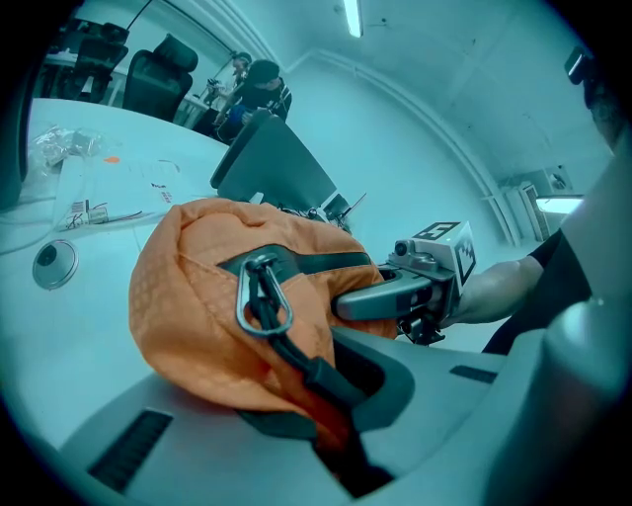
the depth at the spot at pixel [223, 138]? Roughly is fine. 38 in
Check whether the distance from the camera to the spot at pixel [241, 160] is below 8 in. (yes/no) No
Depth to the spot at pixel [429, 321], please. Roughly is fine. 6 in
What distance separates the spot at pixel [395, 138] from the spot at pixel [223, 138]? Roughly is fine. 91 in
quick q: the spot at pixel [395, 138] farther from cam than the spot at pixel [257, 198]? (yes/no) Yes
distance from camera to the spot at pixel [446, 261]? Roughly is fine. 5 in
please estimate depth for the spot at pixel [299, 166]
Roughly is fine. 18 in
